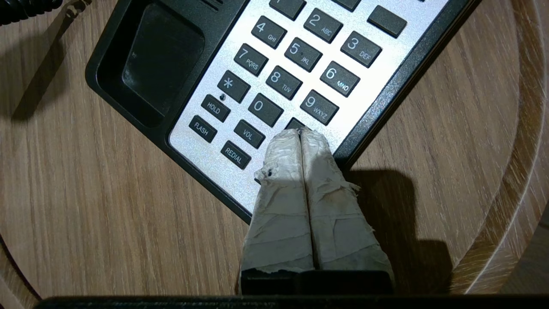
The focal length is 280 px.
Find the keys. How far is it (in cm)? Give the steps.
Position in the image: (283, 82)
Edges: (270, 73), (296, 91)
Apparent size = √((296 − 270)² + (91 − 73)²) = 32 px
True size ≈ 1.4 cm
Distance from the camera = focal length × true size ÷ apparent size = 280 × 1.4 ÷ 32 = 12.2 cm
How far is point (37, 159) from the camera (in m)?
0.197
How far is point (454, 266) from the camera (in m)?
0.141
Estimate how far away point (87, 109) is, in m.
0.188
